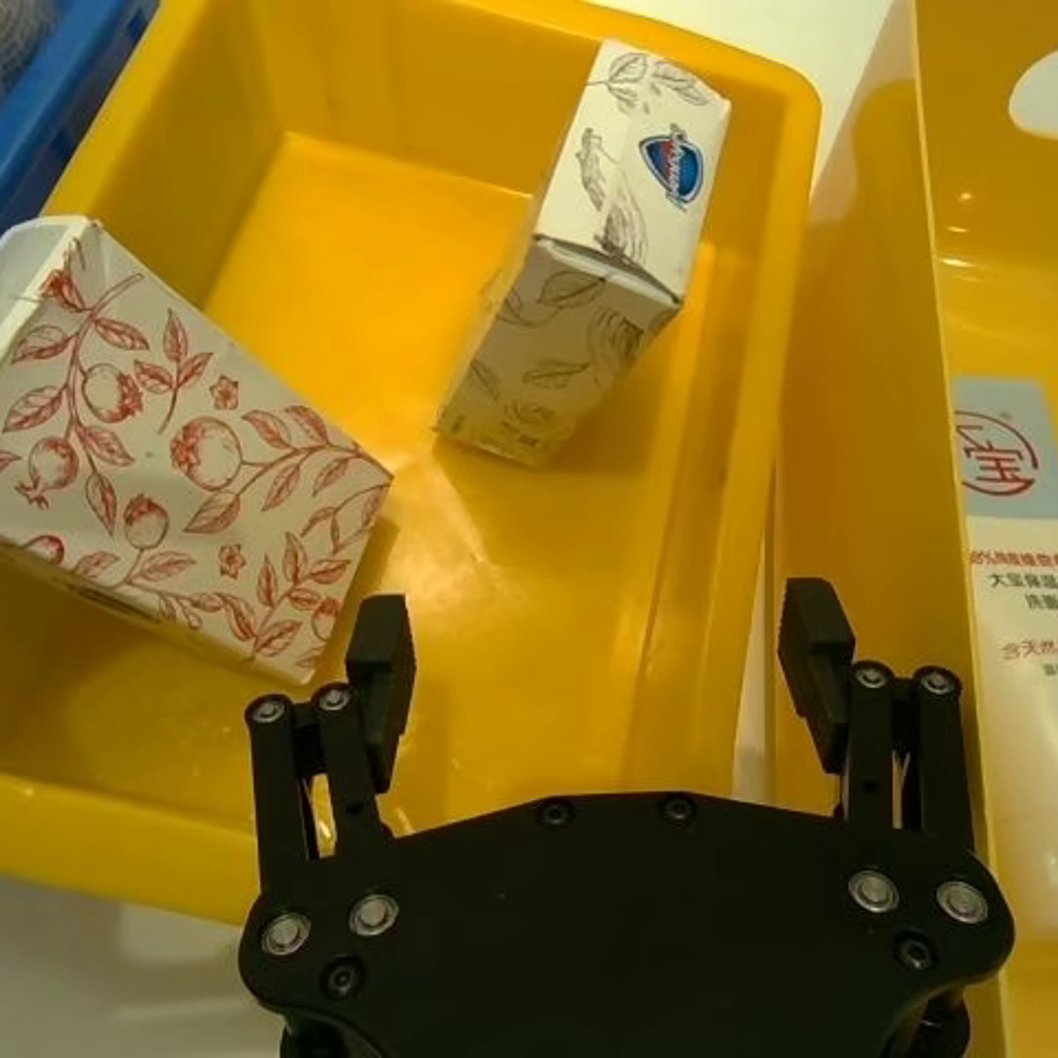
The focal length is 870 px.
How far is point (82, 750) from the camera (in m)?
0.23
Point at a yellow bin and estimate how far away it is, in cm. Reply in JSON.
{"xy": [322, 166], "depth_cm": 30.5}
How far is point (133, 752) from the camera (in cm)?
22.6
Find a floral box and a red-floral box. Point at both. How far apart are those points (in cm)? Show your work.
Floral box: pixel (591, 281), depth ≈ 17.9 cm
Red-floral box: pixel (78, 419), depth ≈ 16.7 cm
Gap in the image plane ≈ 10.4 cm
Depth gap = 17.9 - 16.7 = 1.2 cm
Distance = √(gap in the image plane² + depth gap²) = √(10.4² + 1.2²) = 10.5 cm
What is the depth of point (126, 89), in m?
0.22
